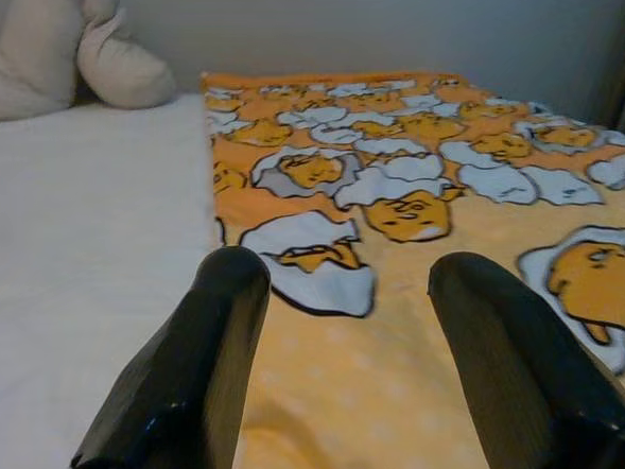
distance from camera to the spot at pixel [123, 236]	52.4 cm.
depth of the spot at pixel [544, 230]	49.2 cm.
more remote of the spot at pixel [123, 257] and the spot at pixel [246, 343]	The spot at pixel [123, 257].
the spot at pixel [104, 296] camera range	42.4 cm.
